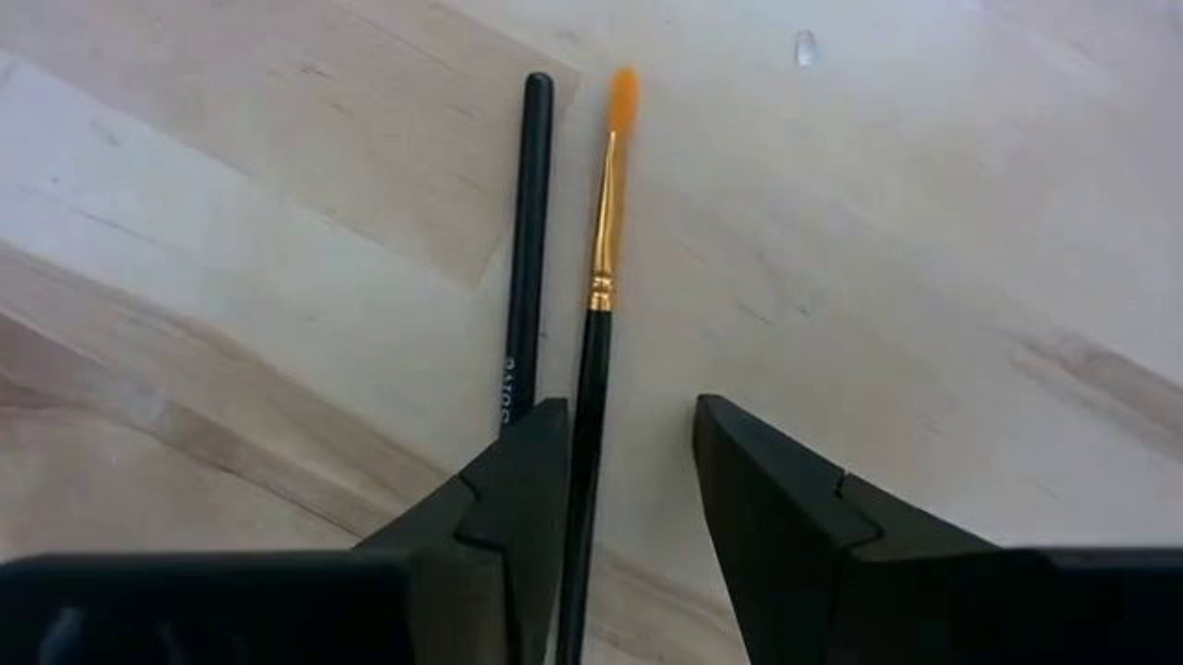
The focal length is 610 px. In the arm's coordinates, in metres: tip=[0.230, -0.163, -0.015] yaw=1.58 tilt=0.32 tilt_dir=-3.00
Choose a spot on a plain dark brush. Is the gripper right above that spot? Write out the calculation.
Plain dark brush: at (531, 242)
Where the gripper would land: (647, 432)
Gap right in the picture ≈ -0.021 m
Gap up in the picture ≈ 0.034 m
Picture right, in the arm's axes = (cos(yaw), sin(yaw)) = (cos(1.58), sin(1.58)) = (-0.009, 1.000)
Picture up, in the arm's axes = (-sin(yaw), cos(yaw)) = (-1.000, -0.009)
Move = gap right × picture right + gap up × picture up = -0.021 × (-0.009, 1.000) + 0.034 × (-1.000, -0.009) = (-0.034, -0.021) m
Target = tip + move = (0.230, -0.163) + (-0.034, -0.021) = (0.196, -0.184) m
Distance to move = √((-0.034)² + (-0.021)²) = 0.040 m
Lined up (within 0.02 m)? 0.040 ≥ 0.02, so no
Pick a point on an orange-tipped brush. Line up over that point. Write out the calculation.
Orange-tipped brush: at (601, 278)
Where the gripper would land: (647, 432)
Gap right in the picture ≈ -0.009 m
Gap up in the picture ≈ 0.028 m
Picture right, in the arm's axes = (cos(yaw), sin(yaw)) = (cos(1.58), sin(1.58)) = (-0.009, 1.000)
Picture up, in the arm's axes = (-sin(yaw), cos(yaw)) = (-1.000, -0.009)
Move = gap right × picture right + gap up × picture up = -0.009 × (-0.009, 1.000) + 0.028 × (-1.000, -0.009) = (-0.028, -0.009) m
Target = tip + move = (0.230, -0.163) + (-0.028, -0.009) = (0.202, -0.172) m
Distance to move = √((-0.028)² + (-0.009)²) = 0.029 m
Lined up already (within 0.02 m)? 0.029 ≥ 0.02, so no
